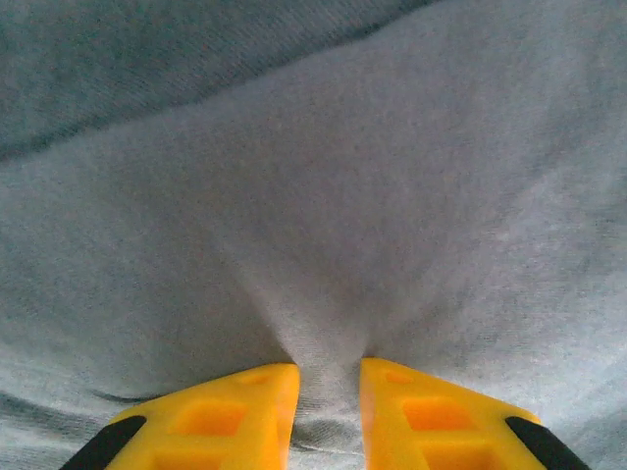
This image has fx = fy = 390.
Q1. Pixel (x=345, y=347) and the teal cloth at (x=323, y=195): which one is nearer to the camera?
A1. The teal cloth at (x=323, y=195).

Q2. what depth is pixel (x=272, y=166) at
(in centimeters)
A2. 6.2 cm.

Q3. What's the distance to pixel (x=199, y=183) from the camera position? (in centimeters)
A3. 6.2 cm.

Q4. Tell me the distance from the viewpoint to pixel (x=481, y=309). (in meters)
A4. 0.086 m.

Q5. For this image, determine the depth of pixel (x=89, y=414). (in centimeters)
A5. 8.8 cm.

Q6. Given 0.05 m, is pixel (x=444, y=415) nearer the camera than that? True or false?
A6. False.

